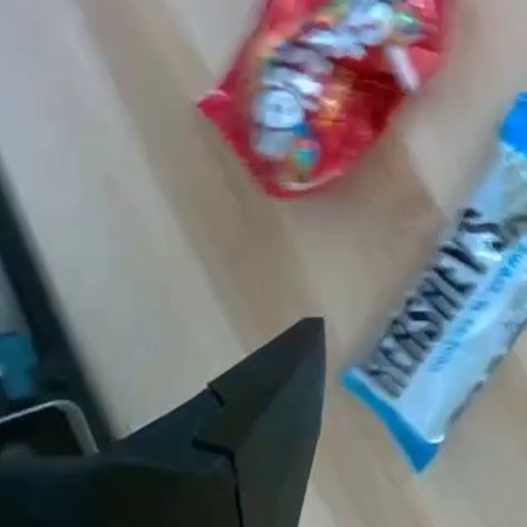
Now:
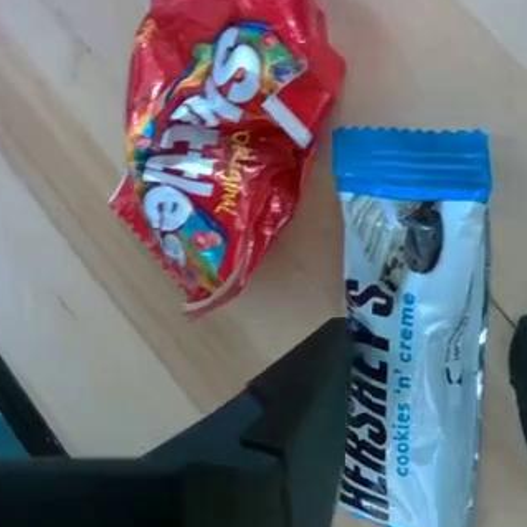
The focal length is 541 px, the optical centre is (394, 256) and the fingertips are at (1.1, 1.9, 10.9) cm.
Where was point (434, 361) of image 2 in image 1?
[509, 301]
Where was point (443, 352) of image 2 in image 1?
[514, 299]
